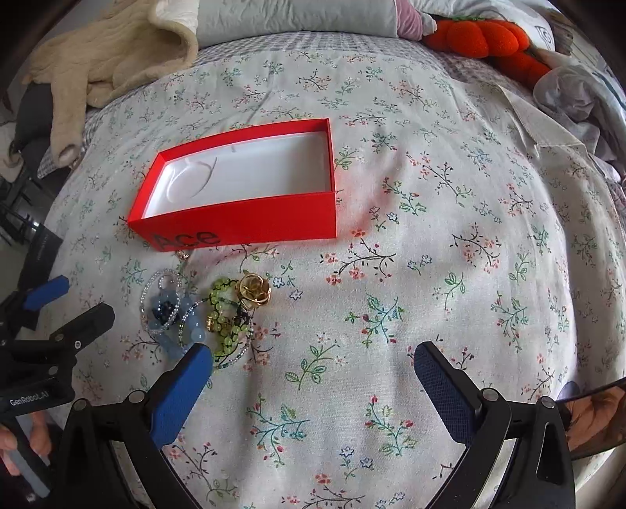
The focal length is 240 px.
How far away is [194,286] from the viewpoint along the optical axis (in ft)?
0.63

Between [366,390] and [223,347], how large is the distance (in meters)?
0.11

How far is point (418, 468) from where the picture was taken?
0.12 meters

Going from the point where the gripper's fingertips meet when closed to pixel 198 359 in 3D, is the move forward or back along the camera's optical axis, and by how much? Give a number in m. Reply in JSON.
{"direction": "back", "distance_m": 0.036}

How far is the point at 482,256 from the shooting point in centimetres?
17.8

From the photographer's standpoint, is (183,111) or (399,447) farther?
(183,111)

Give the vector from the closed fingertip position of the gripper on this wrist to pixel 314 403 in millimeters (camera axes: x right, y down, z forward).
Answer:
(-1, 51, 21)

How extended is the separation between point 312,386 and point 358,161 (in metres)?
0.21

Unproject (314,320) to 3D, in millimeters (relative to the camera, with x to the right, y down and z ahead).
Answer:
(0, 32, 177)

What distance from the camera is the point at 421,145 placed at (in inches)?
9.00

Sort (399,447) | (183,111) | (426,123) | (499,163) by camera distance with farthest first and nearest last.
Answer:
(183,111), (426,123), (499,163), (399,447)

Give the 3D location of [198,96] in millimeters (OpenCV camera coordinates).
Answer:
(-223, -346, 328)

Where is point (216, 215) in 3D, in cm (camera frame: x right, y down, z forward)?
(-7.1, -4.4, 16.1)

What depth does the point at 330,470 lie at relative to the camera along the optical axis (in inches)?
5.21

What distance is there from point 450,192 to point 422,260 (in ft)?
0.30

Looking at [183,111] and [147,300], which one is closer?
[147,300]

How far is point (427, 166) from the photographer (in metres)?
0.22

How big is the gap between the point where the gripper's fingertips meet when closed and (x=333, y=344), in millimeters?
46

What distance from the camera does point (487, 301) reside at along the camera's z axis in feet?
0.56

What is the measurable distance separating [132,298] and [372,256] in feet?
0.79

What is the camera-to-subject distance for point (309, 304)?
18.1 cm

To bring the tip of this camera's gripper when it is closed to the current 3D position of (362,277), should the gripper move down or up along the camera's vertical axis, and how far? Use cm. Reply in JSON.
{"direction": "up", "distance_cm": 3.5}

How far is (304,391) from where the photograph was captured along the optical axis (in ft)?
0.50

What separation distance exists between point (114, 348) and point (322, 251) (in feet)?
0.76

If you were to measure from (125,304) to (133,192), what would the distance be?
0.16m

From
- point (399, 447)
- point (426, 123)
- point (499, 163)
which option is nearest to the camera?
point (399, 447)

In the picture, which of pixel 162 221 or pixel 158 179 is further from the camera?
pixel 158 179
